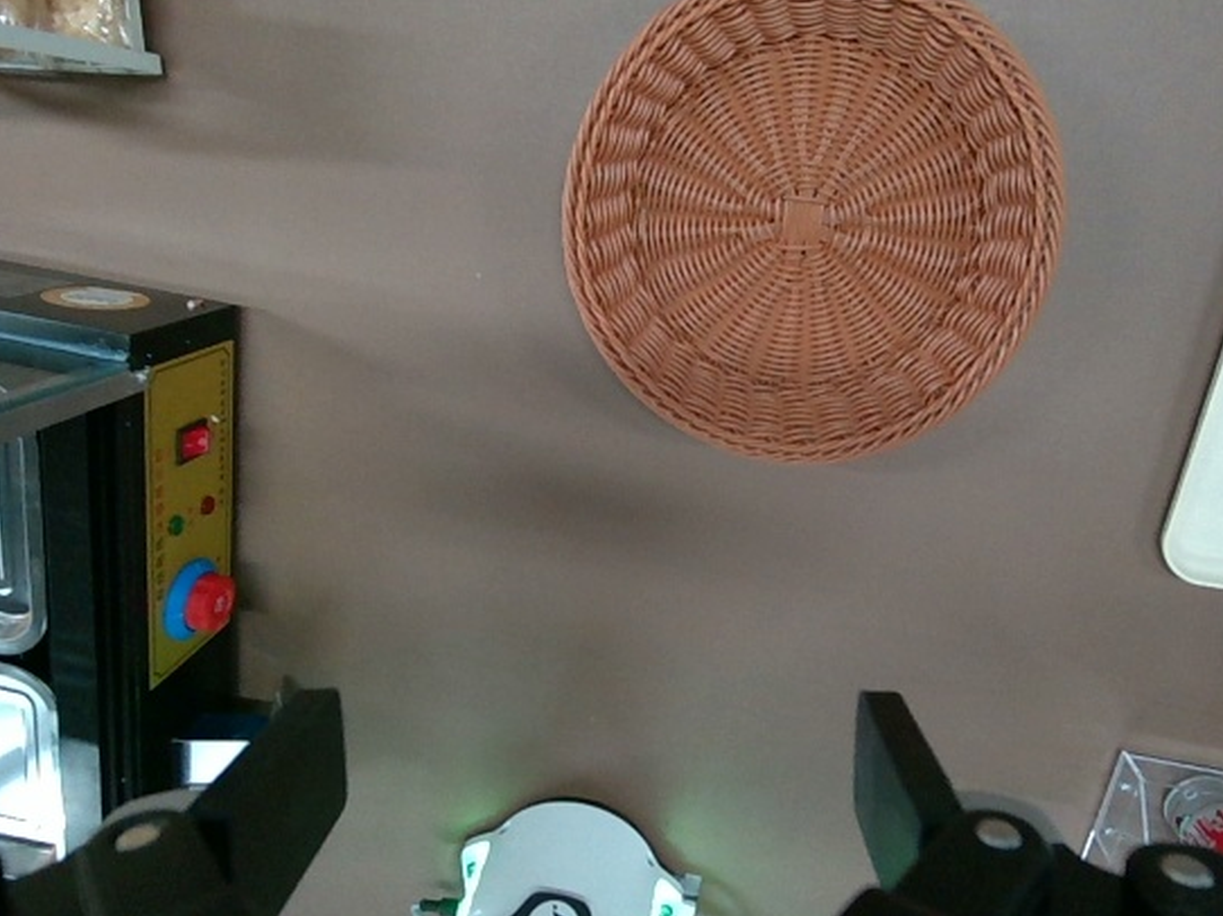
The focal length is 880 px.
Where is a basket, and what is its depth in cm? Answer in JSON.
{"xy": [813, 181], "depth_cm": 54.9}
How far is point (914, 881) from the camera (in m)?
0.096
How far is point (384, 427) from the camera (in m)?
0.642
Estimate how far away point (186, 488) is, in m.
0.598
